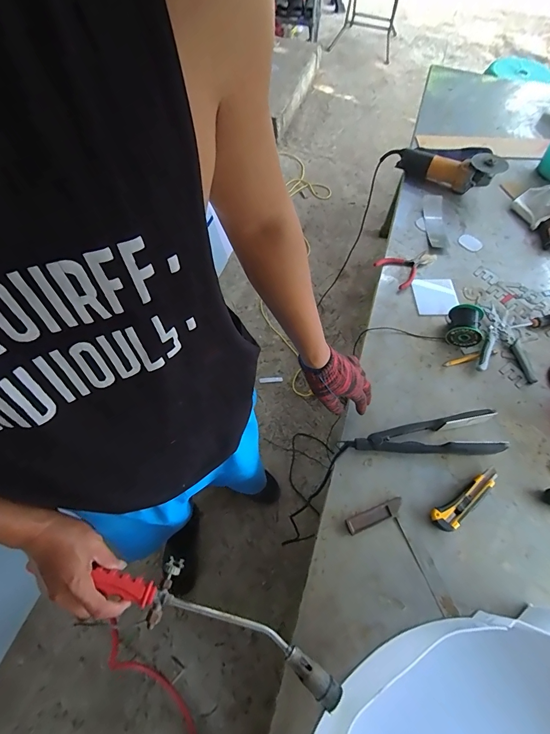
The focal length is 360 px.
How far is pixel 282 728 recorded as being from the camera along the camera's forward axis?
50.2 centimetres

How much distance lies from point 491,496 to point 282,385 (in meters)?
1.001

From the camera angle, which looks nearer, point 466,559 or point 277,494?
point 466,559

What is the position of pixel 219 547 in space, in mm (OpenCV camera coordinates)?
(-202, 648, 1291)

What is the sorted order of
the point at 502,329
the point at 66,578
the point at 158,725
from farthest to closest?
1. the point at 158,725
2. the point at 502,329
3. the point at 66,578

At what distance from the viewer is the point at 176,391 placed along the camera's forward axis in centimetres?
33.0

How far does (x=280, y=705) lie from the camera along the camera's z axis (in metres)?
0.515

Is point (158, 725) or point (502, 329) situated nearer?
point (502, 329)

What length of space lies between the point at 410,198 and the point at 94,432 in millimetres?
1045

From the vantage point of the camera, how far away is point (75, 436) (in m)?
0.292

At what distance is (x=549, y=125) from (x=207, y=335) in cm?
150.8

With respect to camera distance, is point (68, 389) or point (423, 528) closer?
point (68, 389)

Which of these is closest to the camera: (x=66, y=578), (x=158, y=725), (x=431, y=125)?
(x=66, y=578)

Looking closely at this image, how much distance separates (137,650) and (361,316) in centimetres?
158.5

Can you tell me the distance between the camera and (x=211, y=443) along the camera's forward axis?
460 millimetres

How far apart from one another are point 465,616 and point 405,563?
111 mm

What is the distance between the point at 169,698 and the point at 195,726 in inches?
4.15

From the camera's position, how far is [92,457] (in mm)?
318

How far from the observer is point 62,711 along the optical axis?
1.074m

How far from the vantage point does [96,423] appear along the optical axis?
11.79 inches

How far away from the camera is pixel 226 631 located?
1.189 metres

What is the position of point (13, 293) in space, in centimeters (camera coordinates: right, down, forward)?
(-14.9, -4.2, 20.4)

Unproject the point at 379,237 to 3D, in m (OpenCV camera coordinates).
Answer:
(0.587, -0.726, 2.008)
